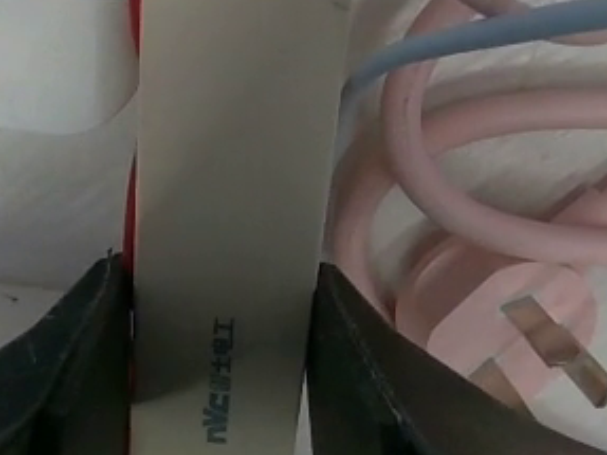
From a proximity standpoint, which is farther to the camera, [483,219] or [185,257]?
[483,219]

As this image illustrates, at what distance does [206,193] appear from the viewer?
116mm

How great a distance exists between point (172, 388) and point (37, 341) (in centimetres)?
3.5

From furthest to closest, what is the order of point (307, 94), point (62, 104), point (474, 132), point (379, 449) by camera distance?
point (474, 132) → point (62, 104) → point (307, 94) → point (379, 449)

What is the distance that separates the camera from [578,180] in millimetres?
172

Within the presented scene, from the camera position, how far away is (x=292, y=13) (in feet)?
0.34

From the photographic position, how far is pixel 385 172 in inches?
6.51

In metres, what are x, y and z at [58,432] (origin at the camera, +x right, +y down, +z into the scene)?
(-0.023, 0.019, 0.077)

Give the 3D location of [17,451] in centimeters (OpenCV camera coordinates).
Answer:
(-2.4, 1.9, 7.0)

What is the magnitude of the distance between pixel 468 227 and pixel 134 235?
0.06 metres

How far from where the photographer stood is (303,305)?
12.7 centimetres

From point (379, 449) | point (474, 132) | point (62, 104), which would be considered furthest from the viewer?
point (474, 132)

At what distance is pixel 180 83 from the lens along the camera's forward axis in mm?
107

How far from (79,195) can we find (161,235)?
59mm

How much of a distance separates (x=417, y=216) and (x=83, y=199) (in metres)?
0.07

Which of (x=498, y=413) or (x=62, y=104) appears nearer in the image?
(x=498, y=413)

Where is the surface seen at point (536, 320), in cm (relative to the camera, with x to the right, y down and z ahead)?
(4.3, 1.7, 16.1)

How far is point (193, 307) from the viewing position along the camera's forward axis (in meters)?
0.13

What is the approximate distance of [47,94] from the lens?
133 millimetres

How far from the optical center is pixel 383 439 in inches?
3.39

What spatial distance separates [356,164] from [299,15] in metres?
0.07

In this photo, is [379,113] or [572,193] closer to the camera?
[379,113]

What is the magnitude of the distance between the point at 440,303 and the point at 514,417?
73 millimetres
